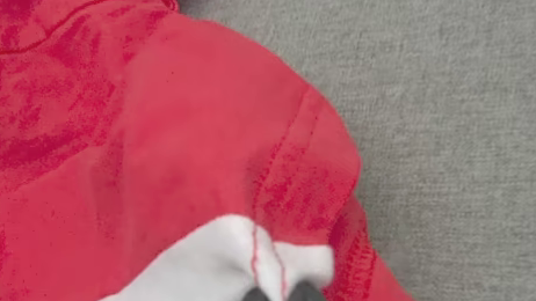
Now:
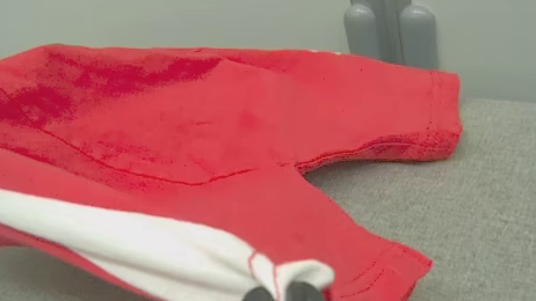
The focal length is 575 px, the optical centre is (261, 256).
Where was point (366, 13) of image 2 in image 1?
out of view
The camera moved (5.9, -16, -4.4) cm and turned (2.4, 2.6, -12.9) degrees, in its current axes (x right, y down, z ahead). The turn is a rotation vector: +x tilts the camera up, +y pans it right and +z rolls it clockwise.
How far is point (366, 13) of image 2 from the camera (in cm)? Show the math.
In image 1: out of view, so can't triangulate
Depth by eye: about 65.5 cm
